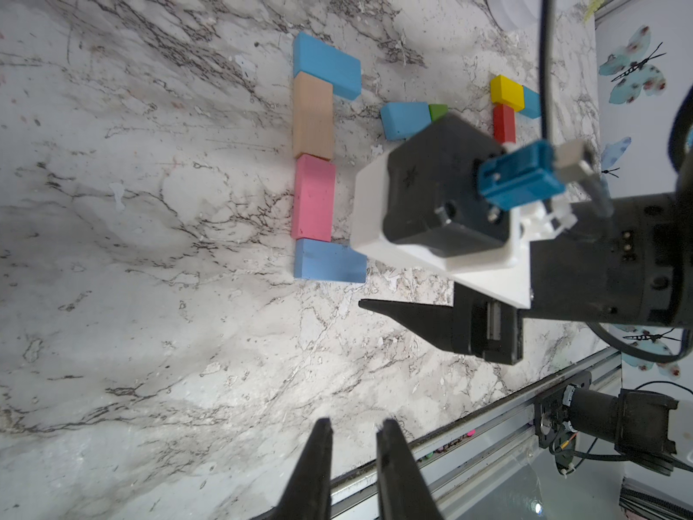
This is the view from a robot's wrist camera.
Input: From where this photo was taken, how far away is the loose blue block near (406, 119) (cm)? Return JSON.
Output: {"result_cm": 28.2}
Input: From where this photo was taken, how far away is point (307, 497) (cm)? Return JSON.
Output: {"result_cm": 6.4}
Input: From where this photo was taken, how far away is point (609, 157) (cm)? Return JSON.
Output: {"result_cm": 65.8}
